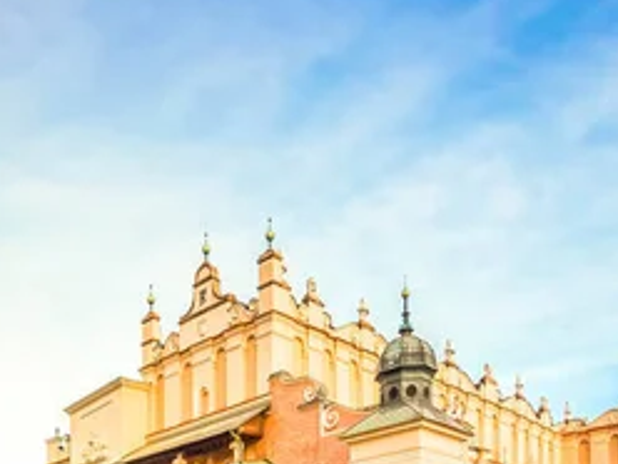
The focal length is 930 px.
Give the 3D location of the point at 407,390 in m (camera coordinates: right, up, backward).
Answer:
(3.63, -5.89, -33.94)

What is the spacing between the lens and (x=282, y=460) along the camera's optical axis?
38.0 m

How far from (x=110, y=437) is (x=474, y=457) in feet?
61.3

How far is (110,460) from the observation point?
1773 inches

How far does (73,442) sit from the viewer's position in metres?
49.0

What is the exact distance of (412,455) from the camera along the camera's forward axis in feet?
100

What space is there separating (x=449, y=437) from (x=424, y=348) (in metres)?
4.13

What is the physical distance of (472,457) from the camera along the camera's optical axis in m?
47.1

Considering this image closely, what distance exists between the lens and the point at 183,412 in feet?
150

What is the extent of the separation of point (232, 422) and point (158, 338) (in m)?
11.9

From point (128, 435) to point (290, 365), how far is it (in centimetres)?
972

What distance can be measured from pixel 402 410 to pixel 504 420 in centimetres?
2909

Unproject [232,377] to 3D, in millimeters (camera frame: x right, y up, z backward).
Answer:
(-3598, -6949, -43355)

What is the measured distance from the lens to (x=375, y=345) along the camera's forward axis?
161 feet

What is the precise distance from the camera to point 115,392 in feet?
152

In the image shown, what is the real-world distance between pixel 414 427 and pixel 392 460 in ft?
4.78

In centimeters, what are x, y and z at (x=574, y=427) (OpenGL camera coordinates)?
(1867, -1386, -6472)

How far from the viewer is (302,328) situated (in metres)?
43.2
